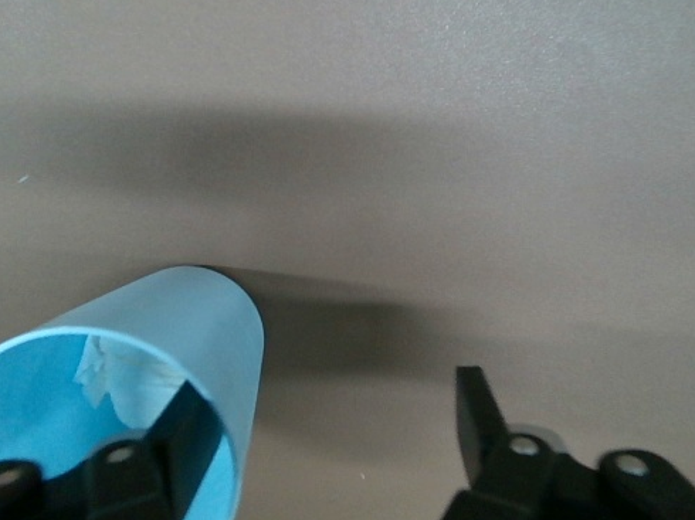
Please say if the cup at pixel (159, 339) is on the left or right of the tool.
left
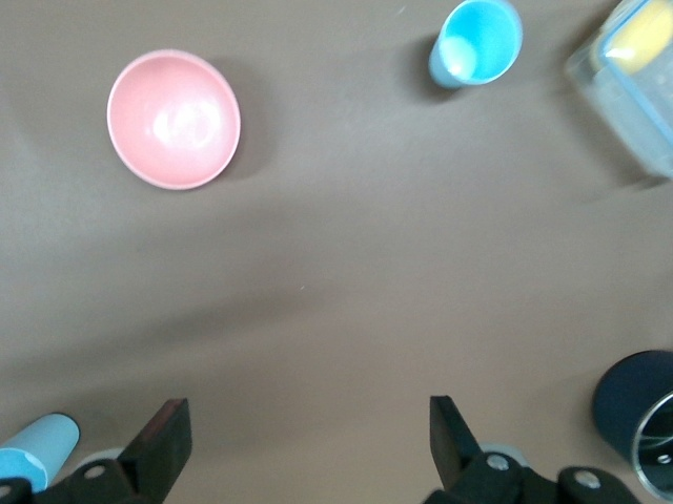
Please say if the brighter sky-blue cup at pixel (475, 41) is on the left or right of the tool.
right
